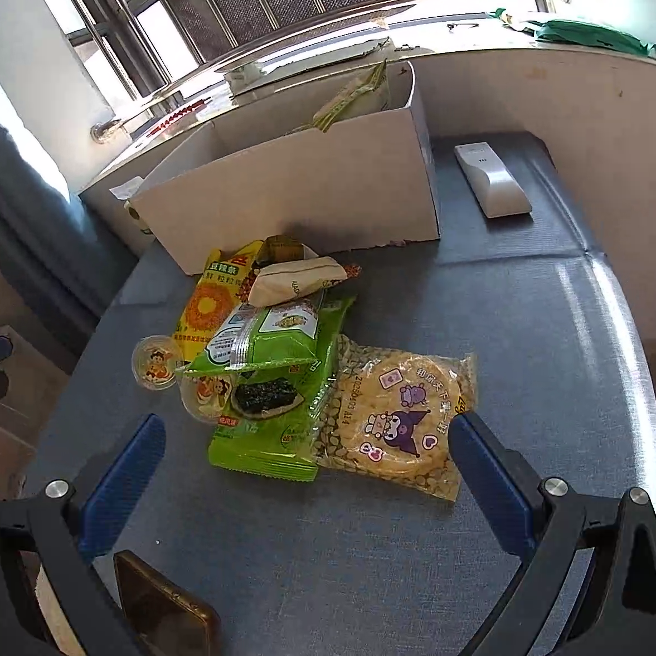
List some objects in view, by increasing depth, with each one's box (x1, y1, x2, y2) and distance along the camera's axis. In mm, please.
1. round cracker in plastic: [338, 351, 462, 477], 178 mm
2. beige snack packet: [315, 336, 477, 502], 179 mm
3. green plastic package: [208, 298, 353, 482], 192 mm
4. green plastic package: [184, 292, 323, 376], 193 mm
5. beige snack packet: [248, 256, 360, 308], 226 mm
6. white cardboard box: [130, 61, 439, 275], 246 mm
7. white plastic device: [455, 142, 532, 218], 250 mm
8. yellow snack bag: [173, 240, 264, 362], 312 mm

